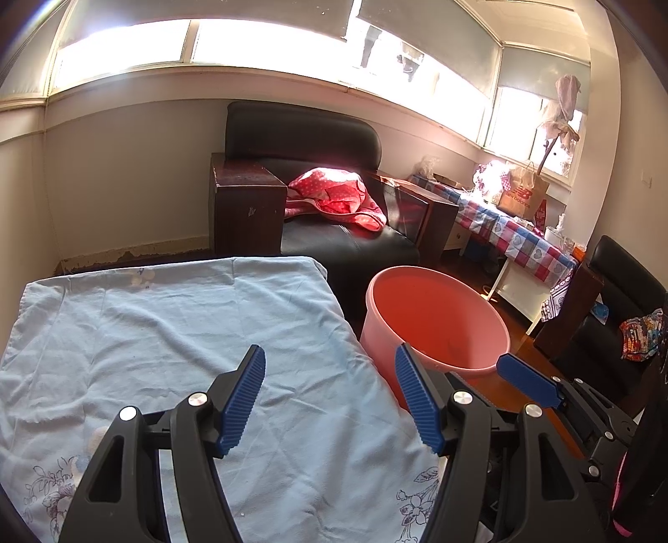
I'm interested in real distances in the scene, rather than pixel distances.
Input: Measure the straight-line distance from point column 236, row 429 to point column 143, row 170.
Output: About 51.8in
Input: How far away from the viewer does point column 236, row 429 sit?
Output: About 3.0in
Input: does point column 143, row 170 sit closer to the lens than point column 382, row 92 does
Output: Yep
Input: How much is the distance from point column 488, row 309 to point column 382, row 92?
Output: About 61.6in
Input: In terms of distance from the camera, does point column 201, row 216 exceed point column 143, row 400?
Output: Yep
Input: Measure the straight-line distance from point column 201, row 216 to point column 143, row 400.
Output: About 48.8in
